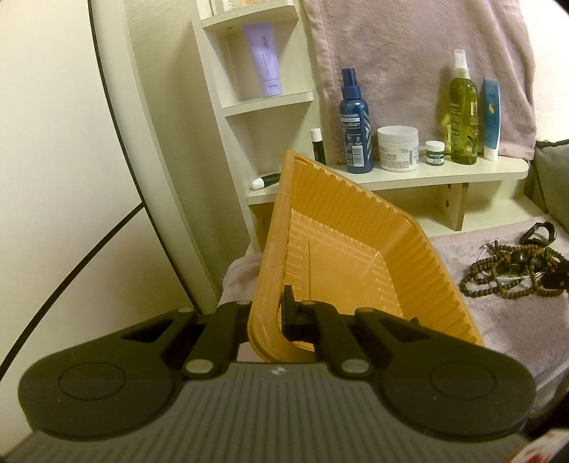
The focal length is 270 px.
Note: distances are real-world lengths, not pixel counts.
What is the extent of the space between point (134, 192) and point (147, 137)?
0.343ft

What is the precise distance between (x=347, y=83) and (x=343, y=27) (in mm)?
98

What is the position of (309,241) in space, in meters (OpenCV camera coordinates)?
(0.037, 0.017, 0.314)

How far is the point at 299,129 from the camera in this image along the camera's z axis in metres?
0.41

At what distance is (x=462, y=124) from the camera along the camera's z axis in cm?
30.7

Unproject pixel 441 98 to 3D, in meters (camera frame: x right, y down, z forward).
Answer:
(0.263, -0.205, 0.329)

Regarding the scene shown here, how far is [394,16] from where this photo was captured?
0.27 metres

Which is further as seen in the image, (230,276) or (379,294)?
(230,276)

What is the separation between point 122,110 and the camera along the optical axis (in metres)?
0.37

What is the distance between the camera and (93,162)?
332 millimetres

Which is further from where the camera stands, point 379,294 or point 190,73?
point 190,73

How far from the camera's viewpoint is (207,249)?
1.829 ft

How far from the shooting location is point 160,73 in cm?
37.1

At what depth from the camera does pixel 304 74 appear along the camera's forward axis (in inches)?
14.23

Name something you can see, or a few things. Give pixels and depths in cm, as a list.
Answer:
- green spray bottle [462, 114]: 30.1 cm
- white cream jar [398, 147]: 33.3 cm
- orange ribbed plastic tray [355, 256]: 34.1 cm
- blue tube [492, 118]: 30.1 cm
- small green jar [435, 152]: 34.0 cm
- blue spray bottle [355, 124]: 33.5 cm

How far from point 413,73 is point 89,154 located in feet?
1.68

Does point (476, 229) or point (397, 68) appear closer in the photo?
point (397, 68)

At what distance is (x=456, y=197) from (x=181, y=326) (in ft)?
1.40
